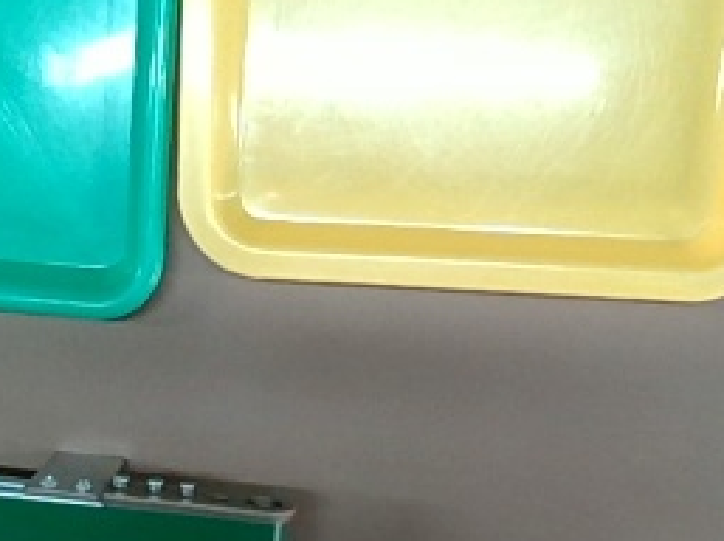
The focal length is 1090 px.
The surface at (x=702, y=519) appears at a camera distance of 526 mm.
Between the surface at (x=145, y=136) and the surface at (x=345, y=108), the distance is 91 mm.
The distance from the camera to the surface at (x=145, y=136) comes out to 493 mm.
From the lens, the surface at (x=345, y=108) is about 508 mm away.
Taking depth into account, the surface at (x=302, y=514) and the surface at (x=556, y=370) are 140 mm apart.
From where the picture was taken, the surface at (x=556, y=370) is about 519 mm away.
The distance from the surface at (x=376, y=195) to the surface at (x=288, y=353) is 84 mm.
